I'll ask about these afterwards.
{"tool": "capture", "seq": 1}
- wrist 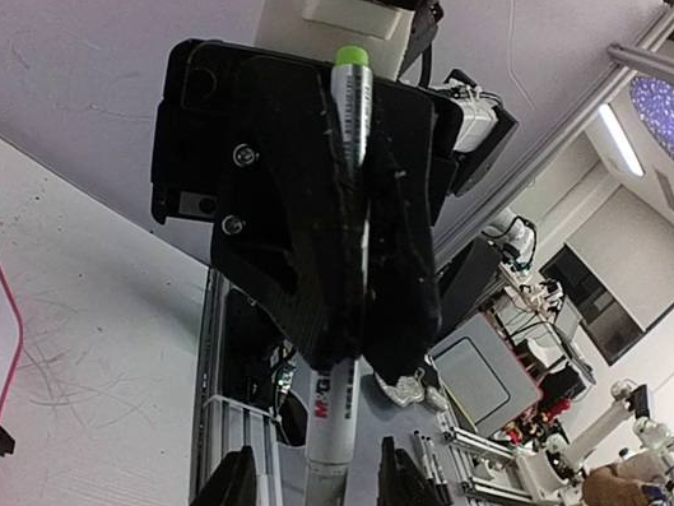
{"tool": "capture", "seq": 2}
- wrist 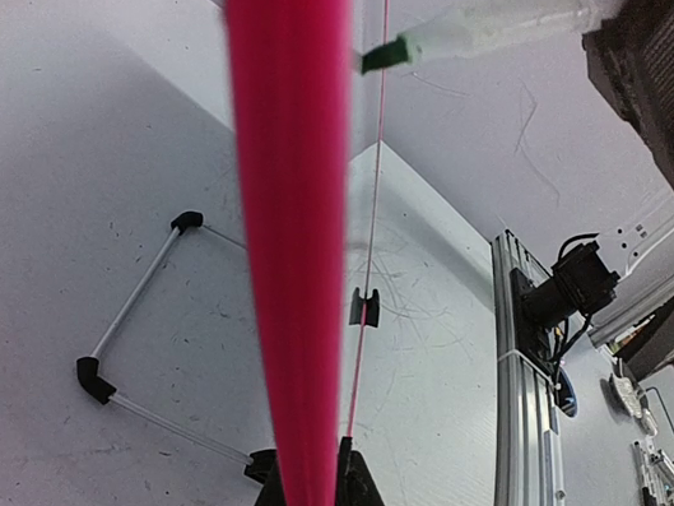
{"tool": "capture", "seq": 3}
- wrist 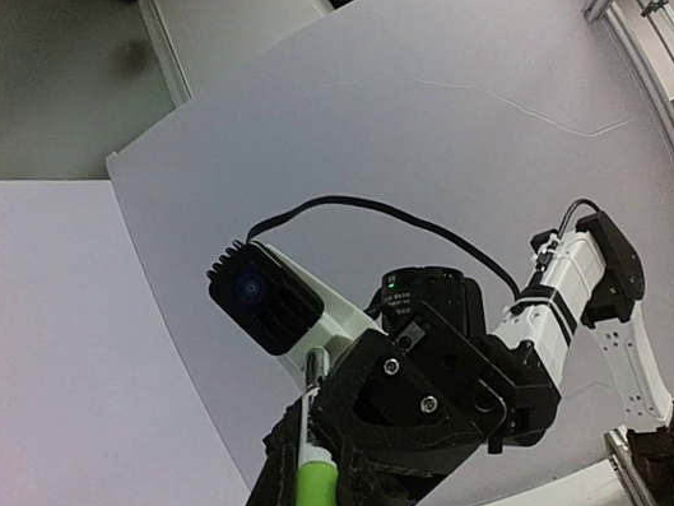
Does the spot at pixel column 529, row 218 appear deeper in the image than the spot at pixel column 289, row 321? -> yep
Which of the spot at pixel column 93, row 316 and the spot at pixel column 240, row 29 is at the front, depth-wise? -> spot at pixel column 93, row 316
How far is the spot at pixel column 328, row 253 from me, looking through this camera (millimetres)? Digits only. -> 775
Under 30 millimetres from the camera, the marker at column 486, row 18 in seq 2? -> nope
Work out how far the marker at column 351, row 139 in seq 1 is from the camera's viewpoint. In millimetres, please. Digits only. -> 92
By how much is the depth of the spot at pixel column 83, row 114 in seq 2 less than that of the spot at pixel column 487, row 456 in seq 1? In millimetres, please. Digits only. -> 542
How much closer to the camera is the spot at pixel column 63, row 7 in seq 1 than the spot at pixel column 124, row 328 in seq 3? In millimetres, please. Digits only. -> 330
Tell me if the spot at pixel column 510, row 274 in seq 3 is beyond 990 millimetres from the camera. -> nope
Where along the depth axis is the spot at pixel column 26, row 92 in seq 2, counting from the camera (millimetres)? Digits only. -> 264
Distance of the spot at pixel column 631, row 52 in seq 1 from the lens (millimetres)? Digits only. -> 568
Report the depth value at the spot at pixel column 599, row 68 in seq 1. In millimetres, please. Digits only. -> 626
